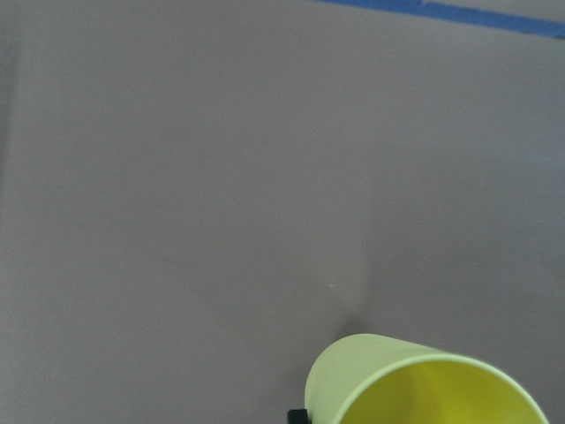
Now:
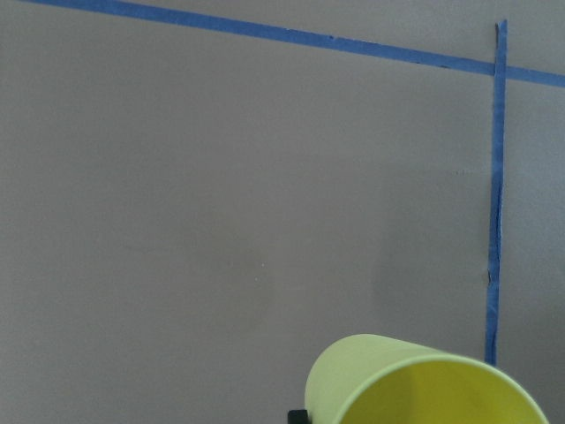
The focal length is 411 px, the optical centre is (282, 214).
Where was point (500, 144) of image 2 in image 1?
out of view
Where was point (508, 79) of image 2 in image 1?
out of view
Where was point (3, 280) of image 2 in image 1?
[29, 292]
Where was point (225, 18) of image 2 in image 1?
out of view
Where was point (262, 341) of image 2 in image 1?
hidden
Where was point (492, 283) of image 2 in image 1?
out of view
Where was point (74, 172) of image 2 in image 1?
[120, 157]
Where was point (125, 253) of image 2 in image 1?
[181, 261]
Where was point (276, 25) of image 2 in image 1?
out of view
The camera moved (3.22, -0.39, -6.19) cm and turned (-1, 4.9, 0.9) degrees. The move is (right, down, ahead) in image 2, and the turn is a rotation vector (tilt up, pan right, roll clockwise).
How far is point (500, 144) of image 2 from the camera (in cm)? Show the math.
In image 1: out of view, so can't triangulate
Depth ≈ 31.2 cm
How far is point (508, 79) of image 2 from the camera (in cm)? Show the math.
In image 1: out of view, so can't triangulate
Depth ≈ 31.6 cm
